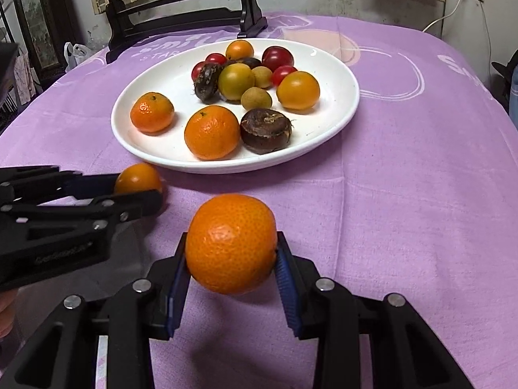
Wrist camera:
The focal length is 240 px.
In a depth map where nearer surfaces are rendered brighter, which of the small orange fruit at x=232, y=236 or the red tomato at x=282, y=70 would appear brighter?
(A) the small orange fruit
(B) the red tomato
A
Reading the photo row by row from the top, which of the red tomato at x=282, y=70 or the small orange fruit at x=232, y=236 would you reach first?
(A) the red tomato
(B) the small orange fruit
A
